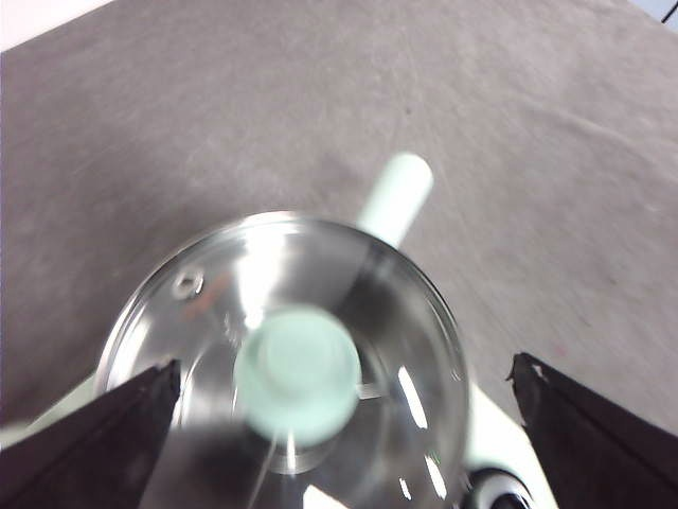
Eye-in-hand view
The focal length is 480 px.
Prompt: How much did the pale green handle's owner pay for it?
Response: Can't tell from the photo.

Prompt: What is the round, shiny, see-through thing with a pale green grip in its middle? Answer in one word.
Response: Lid

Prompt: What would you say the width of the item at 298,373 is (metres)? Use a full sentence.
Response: A grasp on the item at 298,373 requires a jaw opening of about 0.048 m.

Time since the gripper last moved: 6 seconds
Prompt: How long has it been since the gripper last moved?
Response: 6 seconds

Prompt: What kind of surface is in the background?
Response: It is a plain, grey-brown surface with a slightly mottled look.

